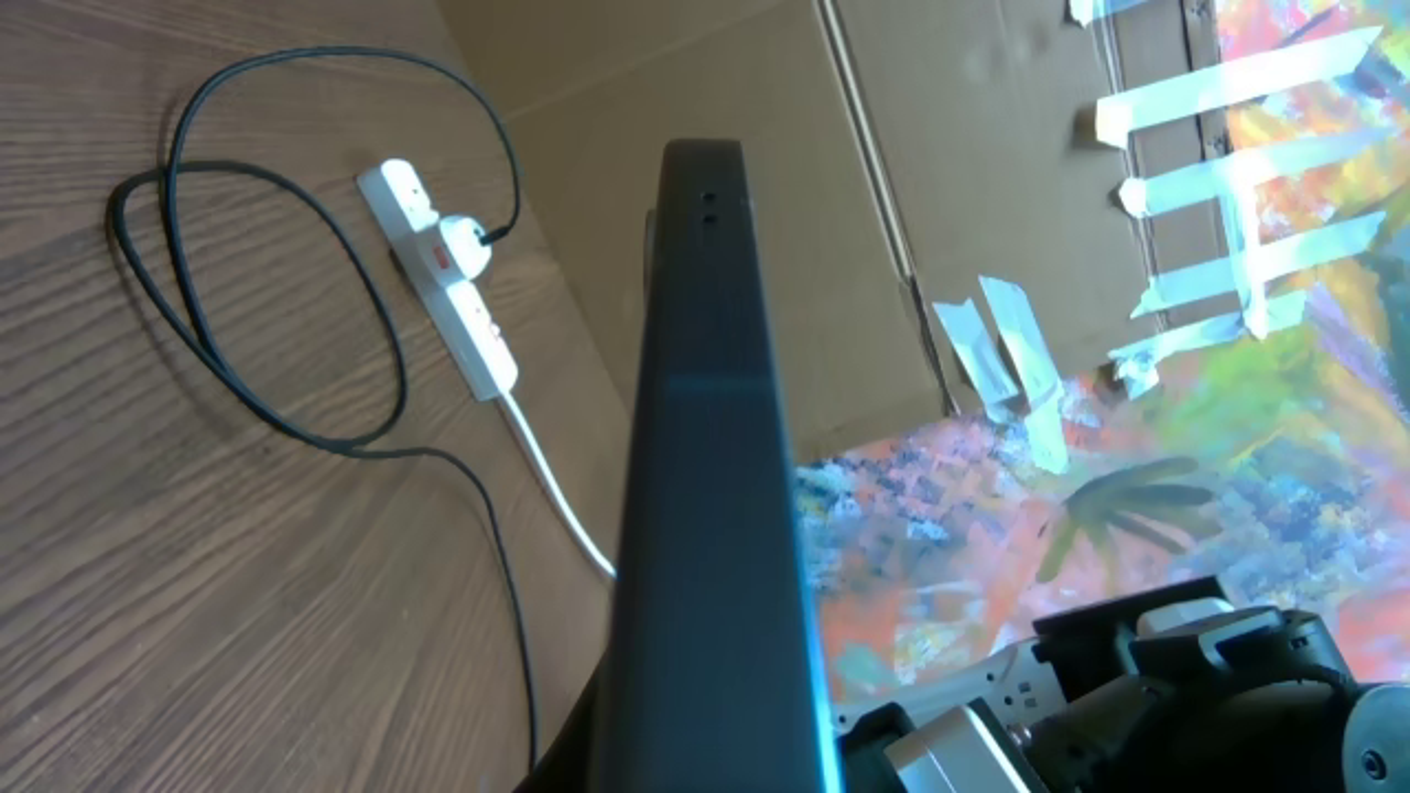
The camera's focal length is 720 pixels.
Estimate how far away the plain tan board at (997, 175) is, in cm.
91.0
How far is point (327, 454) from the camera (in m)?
0.416
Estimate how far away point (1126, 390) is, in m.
1.034
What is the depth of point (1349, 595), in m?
1.144
